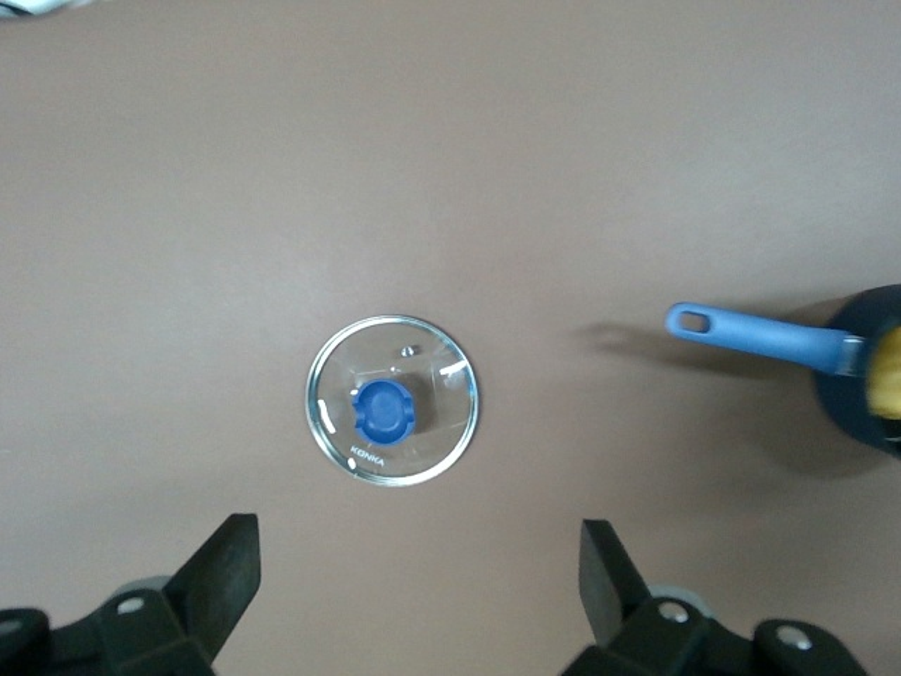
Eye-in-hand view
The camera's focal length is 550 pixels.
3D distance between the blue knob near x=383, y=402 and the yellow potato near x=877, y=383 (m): 0.441
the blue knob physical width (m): 0.054
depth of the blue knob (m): 0.499
